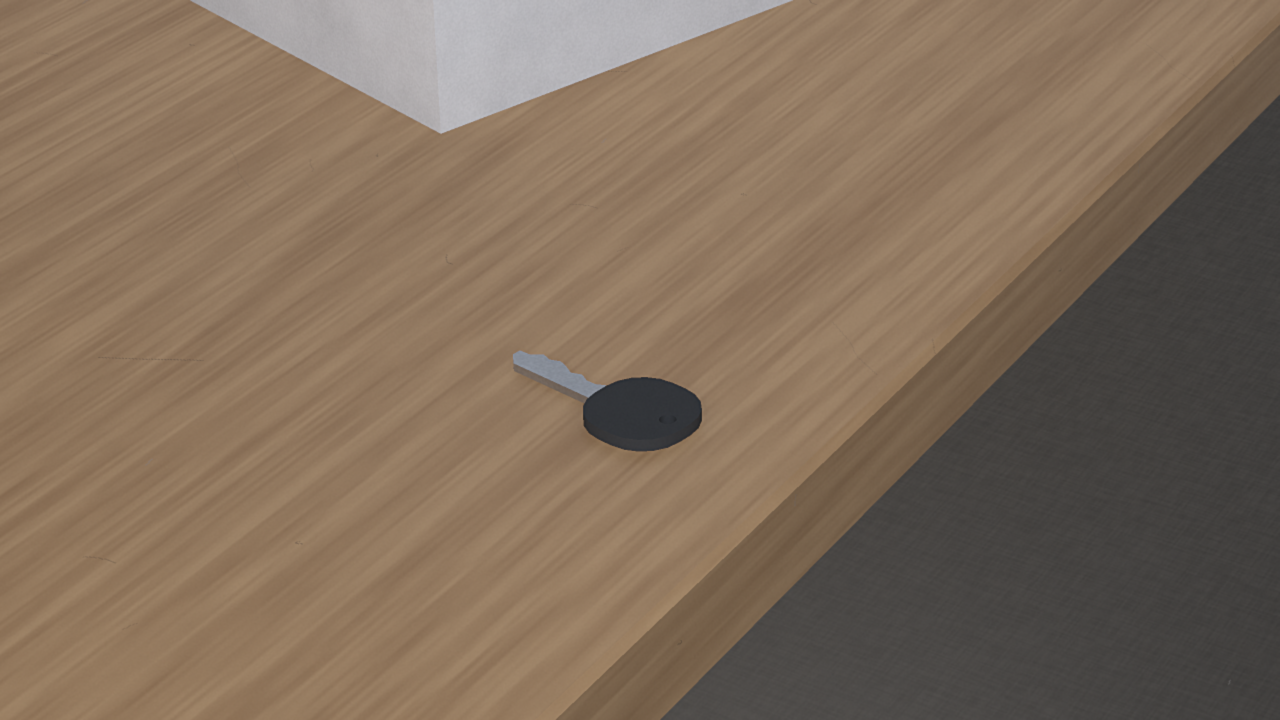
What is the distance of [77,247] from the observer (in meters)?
0.724

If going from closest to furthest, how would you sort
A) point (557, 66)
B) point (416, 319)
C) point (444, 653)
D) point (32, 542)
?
point (444, 653), point (32, 542), point (416, 319), point (557, 66)

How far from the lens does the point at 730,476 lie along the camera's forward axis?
2.054ft

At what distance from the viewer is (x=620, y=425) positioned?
0.639 m

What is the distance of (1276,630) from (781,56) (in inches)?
41.32

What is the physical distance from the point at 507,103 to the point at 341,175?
0.195 feet

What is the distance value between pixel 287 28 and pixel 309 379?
0.189 metres

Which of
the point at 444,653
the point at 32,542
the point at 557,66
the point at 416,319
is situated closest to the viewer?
the point at 444,653

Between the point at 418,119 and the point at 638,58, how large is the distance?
0.074 meters

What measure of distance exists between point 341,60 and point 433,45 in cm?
4.9

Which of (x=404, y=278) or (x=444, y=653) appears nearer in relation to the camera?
(x=444, y=653)

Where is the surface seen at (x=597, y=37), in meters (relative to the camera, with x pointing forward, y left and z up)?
(0.804, 0.012, 0.093)

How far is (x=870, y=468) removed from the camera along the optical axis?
2.160ft

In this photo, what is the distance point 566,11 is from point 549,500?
0.216 m

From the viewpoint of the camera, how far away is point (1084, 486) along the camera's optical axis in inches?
75.34

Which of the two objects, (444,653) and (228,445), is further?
(228,445)

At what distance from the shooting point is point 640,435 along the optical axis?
635 millimetres

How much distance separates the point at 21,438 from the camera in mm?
644

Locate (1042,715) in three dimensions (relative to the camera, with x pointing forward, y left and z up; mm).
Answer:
(1698, -244, -216)

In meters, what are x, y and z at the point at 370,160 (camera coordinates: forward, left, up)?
(0.764, 0.074, 0.055)

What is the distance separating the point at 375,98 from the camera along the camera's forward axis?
0.798 metres

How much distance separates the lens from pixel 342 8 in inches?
31.27
